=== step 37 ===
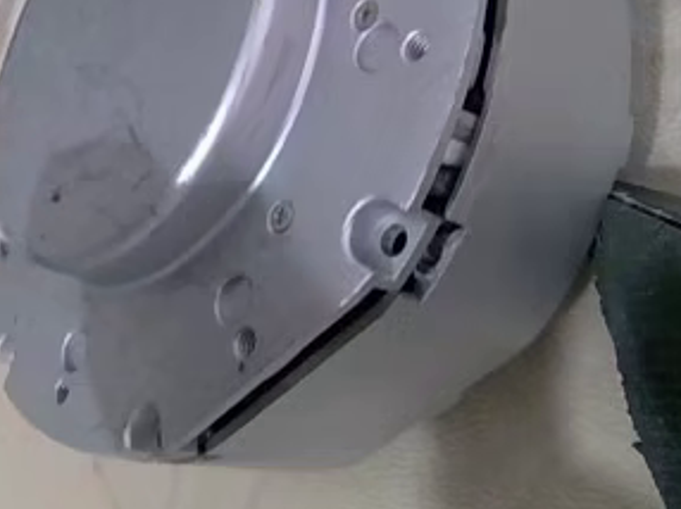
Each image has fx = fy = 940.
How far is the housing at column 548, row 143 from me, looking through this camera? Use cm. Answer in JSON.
{"answer_cm": 9.0}
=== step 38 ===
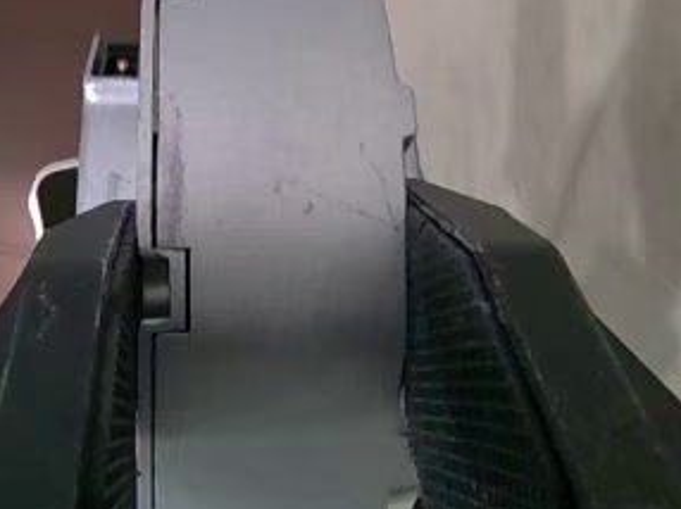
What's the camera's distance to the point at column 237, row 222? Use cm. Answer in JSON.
{"answer_cm": 9.2}
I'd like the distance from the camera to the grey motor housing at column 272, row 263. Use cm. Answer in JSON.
{"answer_cm": 9.3}
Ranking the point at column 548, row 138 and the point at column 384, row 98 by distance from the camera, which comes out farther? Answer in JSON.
{"answer": "point at column 548, row 138"}
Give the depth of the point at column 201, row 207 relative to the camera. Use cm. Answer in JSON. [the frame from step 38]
{"answer_cm": 9.2}
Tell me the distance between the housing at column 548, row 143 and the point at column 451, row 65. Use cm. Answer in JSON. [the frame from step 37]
{"answer_cm": 1.3}
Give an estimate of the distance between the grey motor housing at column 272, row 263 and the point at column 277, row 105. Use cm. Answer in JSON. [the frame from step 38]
{"answer_cm": 1.7}
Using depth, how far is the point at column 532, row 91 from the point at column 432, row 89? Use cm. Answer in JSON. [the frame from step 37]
{"answer_cm": 1.0}
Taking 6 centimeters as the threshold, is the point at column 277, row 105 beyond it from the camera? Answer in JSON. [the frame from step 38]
{"answer": true}
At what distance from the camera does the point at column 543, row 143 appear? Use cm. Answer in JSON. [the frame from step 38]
{"answer_cm": 26.3}
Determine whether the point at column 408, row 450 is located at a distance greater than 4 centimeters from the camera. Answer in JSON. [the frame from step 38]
{"answer": true}
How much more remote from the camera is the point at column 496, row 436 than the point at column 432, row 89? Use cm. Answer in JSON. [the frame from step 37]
{"answer_cm": 3.1}
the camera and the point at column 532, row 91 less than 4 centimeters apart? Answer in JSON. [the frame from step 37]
{"answer": false}
